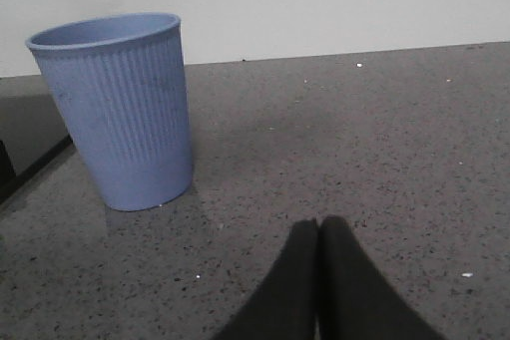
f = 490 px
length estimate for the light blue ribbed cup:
123 millimetres
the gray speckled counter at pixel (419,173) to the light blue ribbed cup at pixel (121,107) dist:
179 millimetres
